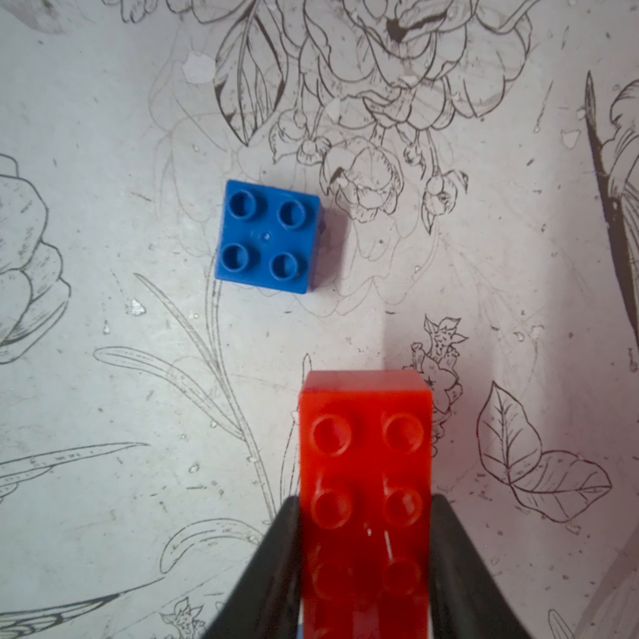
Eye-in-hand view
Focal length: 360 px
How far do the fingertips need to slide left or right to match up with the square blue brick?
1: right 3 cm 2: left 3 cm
2

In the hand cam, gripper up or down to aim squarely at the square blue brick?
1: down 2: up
2

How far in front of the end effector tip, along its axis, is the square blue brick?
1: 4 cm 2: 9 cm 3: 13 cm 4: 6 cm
4

